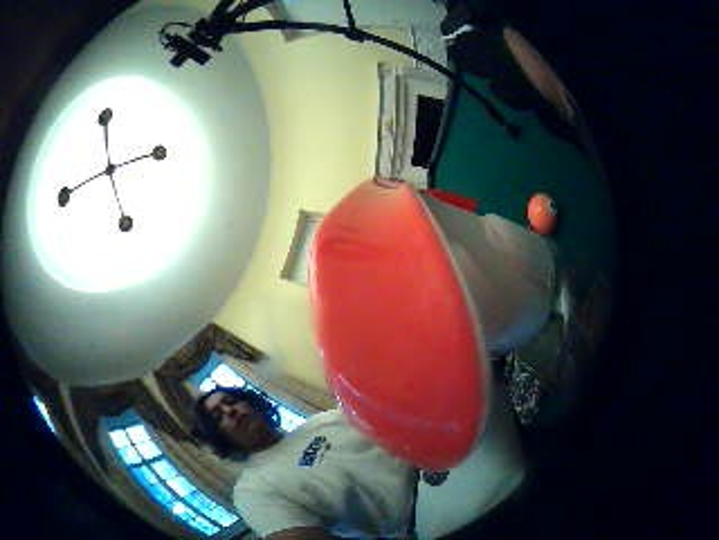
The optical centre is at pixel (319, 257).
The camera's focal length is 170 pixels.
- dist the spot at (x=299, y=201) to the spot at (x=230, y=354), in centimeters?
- 314.4 centimeters
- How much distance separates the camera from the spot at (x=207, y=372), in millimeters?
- 2606 millimeters
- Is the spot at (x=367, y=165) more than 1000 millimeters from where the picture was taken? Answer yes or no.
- yes
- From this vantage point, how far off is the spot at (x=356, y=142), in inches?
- 101.3 inches
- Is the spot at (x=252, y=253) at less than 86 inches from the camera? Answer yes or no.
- no
